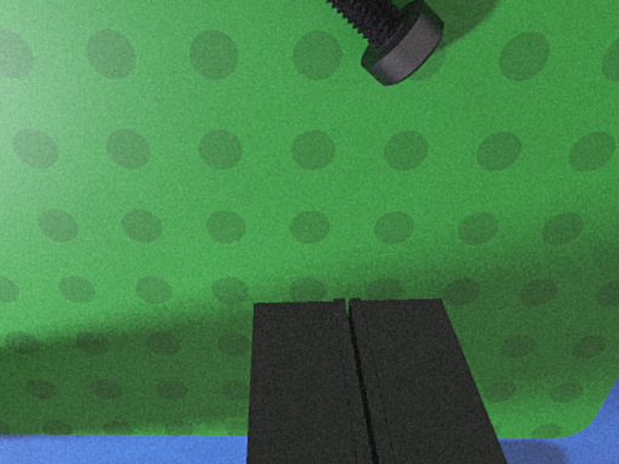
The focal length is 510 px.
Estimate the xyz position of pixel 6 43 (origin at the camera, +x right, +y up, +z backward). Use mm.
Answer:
(-91, 57, -147)

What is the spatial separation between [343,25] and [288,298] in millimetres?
107

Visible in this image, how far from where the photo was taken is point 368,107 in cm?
16.4

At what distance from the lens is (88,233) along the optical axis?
0.610 feet

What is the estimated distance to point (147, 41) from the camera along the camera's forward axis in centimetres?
14.9

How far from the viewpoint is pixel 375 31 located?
0.444 feet

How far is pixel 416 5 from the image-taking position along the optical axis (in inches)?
5.37

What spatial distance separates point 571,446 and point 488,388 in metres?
0.07

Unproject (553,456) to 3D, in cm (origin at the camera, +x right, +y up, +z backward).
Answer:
(13.0, -12.0, -27.9)

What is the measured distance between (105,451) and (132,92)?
0.20m

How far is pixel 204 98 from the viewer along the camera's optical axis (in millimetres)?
159

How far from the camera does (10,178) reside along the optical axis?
172mm

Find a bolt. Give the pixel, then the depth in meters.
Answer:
[369,11], 0.132 meters

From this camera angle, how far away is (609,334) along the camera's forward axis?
226 mm

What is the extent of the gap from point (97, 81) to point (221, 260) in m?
0.08
